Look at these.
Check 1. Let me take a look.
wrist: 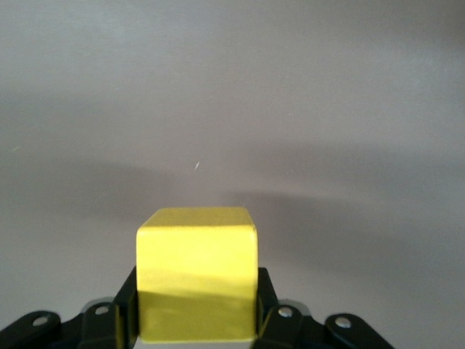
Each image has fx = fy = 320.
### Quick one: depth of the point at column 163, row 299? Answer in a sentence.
From the lens, the point at column 163, row 299 is about 13.6cm away.

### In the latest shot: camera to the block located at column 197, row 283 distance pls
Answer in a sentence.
Judging by eye, the block located at column 197, row 283 is 13.8cm from the camera.

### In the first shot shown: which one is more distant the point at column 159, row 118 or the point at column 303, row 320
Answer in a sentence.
Comparing the point at column 159, row 118 with the point at column 303, row 320, the object at greater depth is the point at column 159, row 118.

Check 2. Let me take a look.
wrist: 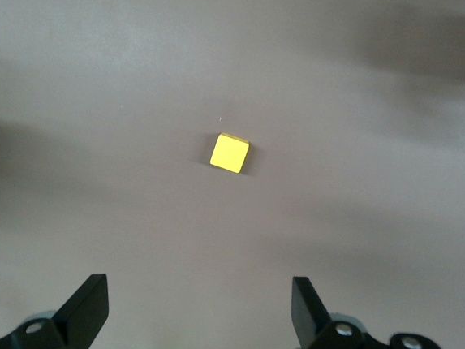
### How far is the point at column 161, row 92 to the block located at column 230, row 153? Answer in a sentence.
Measured in 3D, the distance from the point at column 161, row 92 to the block located at column 230, row 153 is 16.1cm.

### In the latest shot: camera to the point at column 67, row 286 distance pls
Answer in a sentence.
The distance between the lens and the point at column 67, row 286 is 61.1cm.

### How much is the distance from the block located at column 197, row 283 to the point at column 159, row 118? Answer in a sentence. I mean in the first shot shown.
The vector from the block located at column 197, row 283 to the point at column 159, row 118 has a length of 16.9cm.

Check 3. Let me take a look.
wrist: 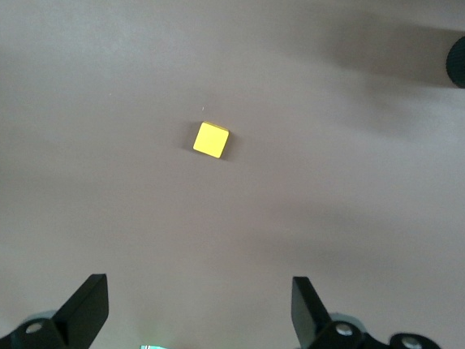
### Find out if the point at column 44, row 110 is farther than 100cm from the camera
no

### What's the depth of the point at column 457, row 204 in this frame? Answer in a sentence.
Along the camera's viewing axis, the point at column 457, row 204 is 62.0cm out.

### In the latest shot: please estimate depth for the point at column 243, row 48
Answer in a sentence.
The scene depth at the point at column 243, row 48 is 55.4cm.

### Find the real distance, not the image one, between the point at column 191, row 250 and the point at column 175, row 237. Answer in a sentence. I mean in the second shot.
The actual distance between the point at column 191, row 250 and the point at column 175, row 237 is close to 3.8cm.

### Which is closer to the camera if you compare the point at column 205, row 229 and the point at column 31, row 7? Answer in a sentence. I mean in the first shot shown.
Between the point at column 205, row 229 and the point at column 31, row 7, the one that comes first in depth is the point at column 205, row 229.

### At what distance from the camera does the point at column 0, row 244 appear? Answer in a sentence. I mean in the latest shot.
The distance between the lens and the point at column 0, row 244 is 63.2cm.

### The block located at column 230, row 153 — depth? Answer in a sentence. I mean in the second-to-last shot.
Relative to the camera, the block located at column 230, row 153 sits at a depth of 49.0cm.

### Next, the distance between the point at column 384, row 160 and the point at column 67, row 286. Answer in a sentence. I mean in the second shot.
The point at column 67, row 286 lies at a distance from the point at column 384, row 160 of about 63.6cm.

